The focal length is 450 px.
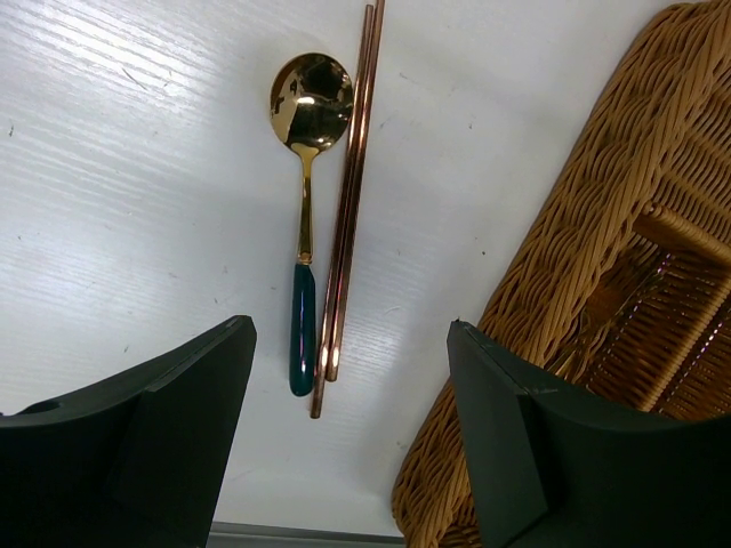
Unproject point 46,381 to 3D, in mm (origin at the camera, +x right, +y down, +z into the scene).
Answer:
(-166, 54, 230)

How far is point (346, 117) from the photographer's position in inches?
7.88

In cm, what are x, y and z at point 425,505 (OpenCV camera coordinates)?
(3.7, 13.9, 27.3)

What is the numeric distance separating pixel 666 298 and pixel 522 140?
0.141 m

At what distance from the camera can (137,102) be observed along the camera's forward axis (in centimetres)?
19.8

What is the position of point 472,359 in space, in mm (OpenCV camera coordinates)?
(28, 21, 118)

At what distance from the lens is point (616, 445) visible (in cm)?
5.1

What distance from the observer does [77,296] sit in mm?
220

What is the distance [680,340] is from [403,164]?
0.642ft

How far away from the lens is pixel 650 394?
270 mm

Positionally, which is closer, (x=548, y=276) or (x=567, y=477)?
(x=567, y=477)

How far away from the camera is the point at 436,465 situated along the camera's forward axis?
11.07 inches

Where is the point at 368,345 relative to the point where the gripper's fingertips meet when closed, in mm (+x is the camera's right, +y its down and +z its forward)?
(8, 24, 124)

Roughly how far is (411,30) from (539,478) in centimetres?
21.0

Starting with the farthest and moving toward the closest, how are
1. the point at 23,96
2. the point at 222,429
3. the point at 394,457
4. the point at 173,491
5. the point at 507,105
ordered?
the point at 394,457, the point at 507,105, the point at 23,96, the point at 222,429, the point at 173,491

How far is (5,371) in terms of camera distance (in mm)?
223

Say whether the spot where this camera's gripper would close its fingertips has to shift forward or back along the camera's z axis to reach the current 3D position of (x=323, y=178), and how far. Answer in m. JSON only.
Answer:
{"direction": "forward", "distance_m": 0.081}

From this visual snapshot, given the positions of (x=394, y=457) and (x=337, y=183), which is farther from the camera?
(x=394, y=457)

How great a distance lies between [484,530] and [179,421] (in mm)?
74

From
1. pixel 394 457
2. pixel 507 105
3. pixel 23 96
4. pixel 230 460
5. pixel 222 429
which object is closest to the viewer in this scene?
pixel 222 429

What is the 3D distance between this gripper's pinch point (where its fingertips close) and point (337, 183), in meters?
0.107

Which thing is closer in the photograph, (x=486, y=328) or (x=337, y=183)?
(x=337, y=183)

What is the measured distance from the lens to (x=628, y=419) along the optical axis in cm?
6.8

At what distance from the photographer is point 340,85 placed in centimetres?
19.4

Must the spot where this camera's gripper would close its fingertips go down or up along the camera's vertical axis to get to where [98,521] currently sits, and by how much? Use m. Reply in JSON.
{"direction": "down", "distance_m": 0.021}

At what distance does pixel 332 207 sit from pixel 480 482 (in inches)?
6.36
